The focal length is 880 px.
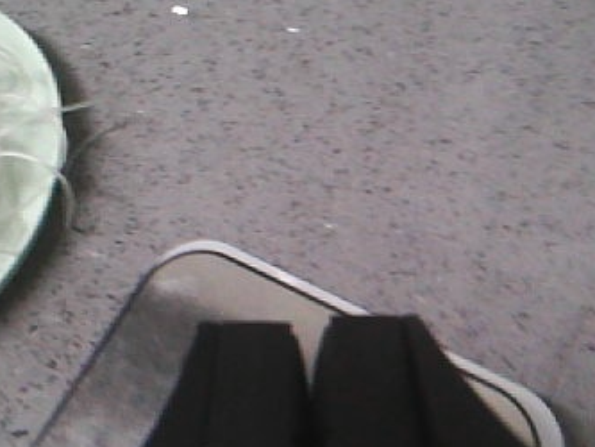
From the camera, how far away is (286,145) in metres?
0.356

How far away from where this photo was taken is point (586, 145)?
13.71 inches

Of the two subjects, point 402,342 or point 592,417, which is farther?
point 592,417

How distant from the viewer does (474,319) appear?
0.321 metres

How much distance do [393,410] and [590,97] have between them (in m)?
0.287

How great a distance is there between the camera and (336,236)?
33.7 centimetres

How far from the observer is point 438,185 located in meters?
0.345

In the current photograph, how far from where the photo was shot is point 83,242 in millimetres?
342

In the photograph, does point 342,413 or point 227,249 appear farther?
point 227,249

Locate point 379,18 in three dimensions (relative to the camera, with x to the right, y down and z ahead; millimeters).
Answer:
(36, -90, 381)

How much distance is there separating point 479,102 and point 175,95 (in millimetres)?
127

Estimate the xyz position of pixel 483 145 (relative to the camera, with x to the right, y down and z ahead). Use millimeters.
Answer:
(74, -31, 351)

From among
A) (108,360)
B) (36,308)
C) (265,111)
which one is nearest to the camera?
(108,360)

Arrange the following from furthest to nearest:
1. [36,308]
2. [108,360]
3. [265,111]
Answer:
[265,111], [36,308], [108,360]

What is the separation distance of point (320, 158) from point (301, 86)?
0.036 m

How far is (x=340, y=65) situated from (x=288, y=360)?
0.912 ft

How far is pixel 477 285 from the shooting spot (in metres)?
0.326

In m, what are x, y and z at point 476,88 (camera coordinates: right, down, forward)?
(0.074, -0.056, 0.363)

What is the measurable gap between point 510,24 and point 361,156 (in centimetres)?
9.2

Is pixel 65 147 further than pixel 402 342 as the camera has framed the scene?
Yes

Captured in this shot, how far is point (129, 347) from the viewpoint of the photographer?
0.939ft

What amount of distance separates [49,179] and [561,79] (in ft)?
0.689

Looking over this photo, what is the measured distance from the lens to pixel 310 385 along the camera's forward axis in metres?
0.108
